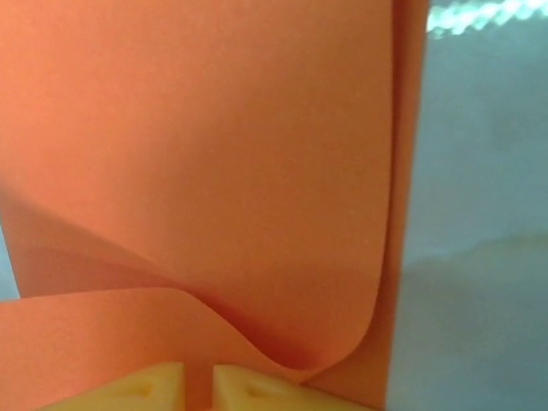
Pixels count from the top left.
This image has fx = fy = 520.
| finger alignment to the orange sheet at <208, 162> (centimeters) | right by 0.0; up by 4.3 |
